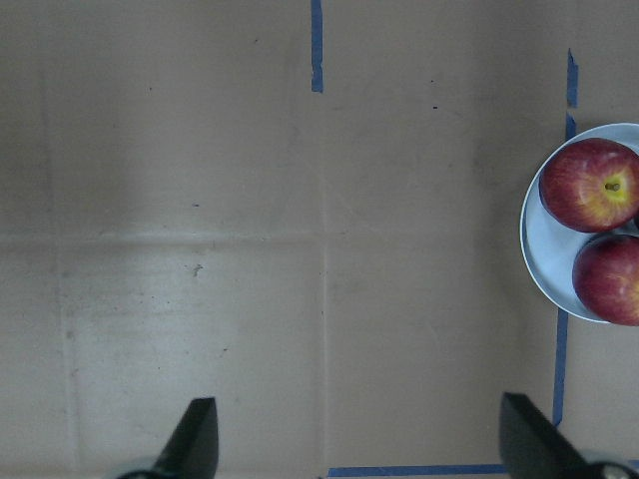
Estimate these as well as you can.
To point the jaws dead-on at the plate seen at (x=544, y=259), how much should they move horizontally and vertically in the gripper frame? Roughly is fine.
19 centimeters to the right / 1 centimeter up
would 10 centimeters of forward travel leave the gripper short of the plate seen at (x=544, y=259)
yes
